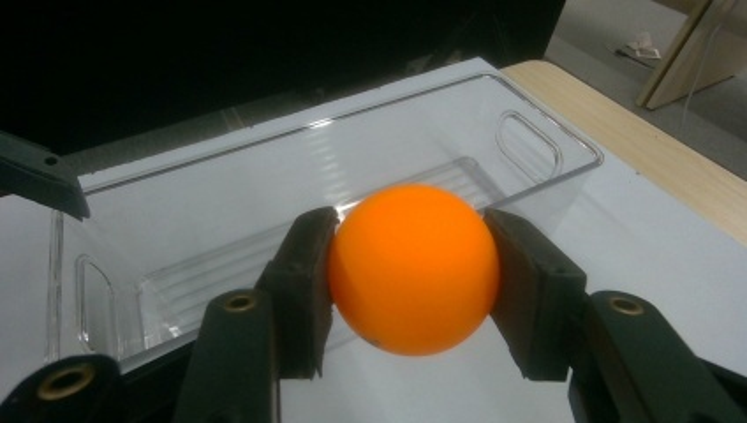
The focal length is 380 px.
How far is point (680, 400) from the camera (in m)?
0.05
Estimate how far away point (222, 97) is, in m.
1.15
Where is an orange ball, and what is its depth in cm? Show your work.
Position in the image: (413, 252)
Edges: (413, 185), (413, 355)
Apparent size = 355 - 185 = 170 px
Physical size ~ 3.6 cm
Depth = focal length * physical size / apparent size = 380 * 3.6 / 170 = 8.0 cm
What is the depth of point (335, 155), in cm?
24.6
